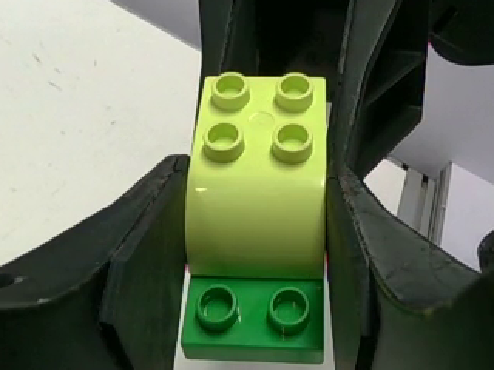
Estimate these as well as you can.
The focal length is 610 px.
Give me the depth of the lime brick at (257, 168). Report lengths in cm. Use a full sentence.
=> The estimated depth of the lime brick at (257, 168) from the camera is 13.7cm.
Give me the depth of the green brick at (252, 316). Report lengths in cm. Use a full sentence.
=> The estimated depth of the green brick at (252, 316) from the camera is 13.3cm.
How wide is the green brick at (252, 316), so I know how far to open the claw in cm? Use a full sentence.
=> The green brick at (252, 316) measures 1.7cm across.
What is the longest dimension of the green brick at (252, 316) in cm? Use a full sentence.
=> Taking its longest dimension, the green brick at (252, 316) measures about 3.0cm.
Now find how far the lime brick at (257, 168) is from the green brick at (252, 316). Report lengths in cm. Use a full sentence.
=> A straight line from the green brick at (252, 316) to the lime brick at (257, 168) would be 3.2cm long.
